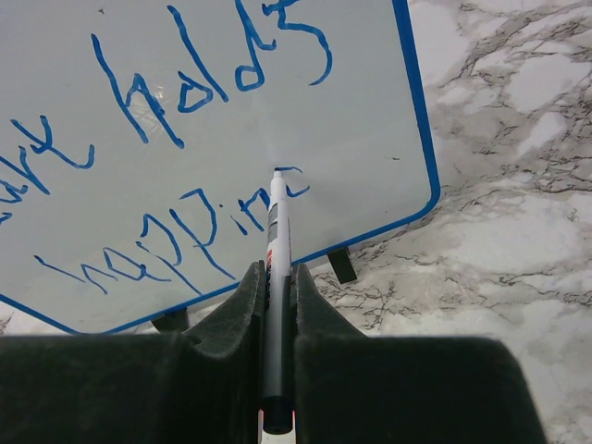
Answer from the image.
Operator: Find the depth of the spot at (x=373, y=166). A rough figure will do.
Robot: 20cm
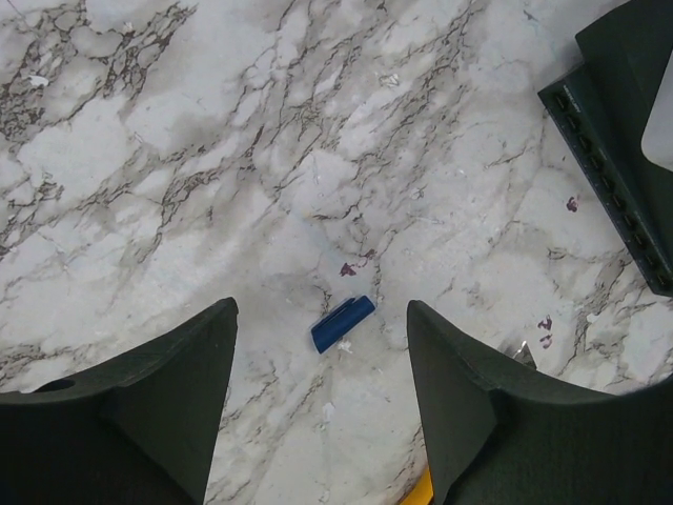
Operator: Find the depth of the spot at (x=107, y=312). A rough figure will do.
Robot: 23cm
